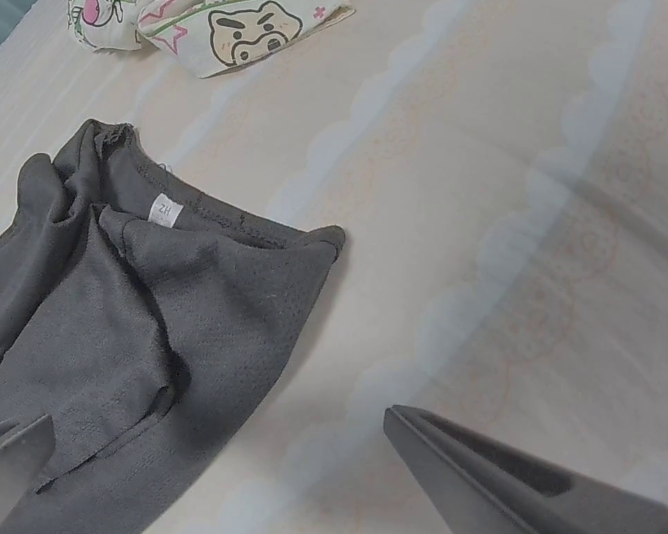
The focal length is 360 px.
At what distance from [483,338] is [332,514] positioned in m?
0.07

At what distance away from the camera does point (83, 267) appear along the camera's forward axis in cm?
14.8

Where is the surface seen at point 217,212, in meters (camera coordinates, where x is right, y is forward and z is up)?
(-0.050, 0.152, 0.024)

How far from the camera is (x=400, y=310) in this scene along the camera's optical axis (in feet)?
0.38

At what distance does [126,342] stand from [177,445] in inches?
1.87

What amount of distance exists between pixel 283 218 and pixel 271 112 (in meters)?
0.06

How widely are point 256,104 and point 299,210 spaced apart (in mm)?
68

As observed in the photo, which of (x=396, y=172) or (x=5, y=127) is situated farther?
(x=5, y=127)

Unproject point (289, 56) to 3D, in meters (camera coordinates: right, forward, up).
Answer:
(-0.018, 0.172, 0.109)

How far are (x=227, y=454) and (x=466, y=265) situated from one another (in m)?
0.10

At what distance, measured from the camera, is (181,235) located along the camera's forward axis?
131 mm

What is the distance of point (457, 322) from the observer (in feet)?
0.36

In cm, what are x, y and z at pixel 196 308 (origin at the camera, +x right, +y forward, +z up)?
(-5.1, 13.0, -1.7)

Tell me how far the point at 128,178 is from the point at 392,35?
0.520 ft

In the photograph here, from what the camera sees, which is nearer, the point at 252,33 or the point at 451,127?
the point at 451,127

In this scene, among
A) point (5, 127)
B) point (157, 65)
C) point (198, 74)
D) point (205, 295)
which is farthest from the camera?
point (5, 127)

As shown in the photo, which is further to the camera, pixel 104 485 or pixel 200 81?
pixel 200 81

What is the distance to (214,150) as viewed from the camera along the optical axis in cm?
16.6

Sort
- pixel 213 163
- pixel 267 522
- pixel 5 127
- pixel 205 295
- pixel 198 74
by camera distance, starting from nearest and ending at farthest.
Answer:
1. pixel 267 522
2. pixel 205 295
3. pixel 213 163
4. pixel 198 74
5. pixel 5 127

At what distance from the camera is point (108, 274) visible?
0.14m

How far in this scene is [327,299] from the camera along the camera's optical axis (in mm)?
125

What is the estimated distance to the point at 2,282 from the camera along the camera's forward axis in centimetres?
16.6

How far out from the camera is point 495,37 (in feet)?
0.45
